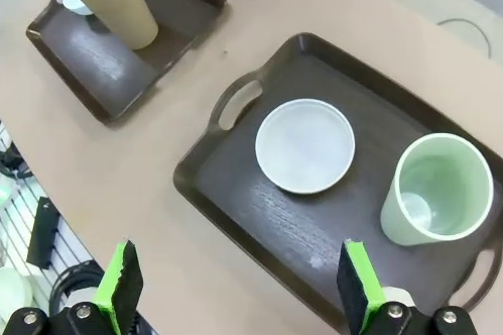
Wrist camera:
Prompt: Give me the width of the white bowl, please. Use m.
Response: 0.115 m

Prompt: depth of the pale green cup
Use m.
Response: 0.361 m

